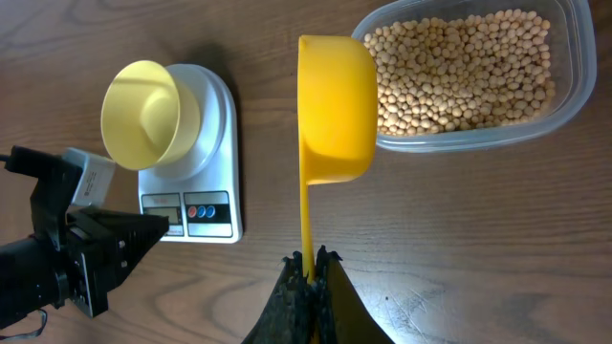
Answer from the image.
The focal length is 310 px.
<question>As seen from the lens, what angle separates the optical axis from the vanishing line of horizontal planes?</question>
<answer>68°.</answer>
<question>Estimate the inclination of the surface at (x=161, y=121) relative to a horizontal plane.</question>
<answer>5°.</answer>
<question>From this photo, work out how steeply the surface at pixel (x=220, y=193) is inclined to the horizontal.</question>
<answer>6°.</answer>
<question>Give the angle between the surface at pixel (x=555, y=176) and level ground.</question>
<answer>0°.</answer>
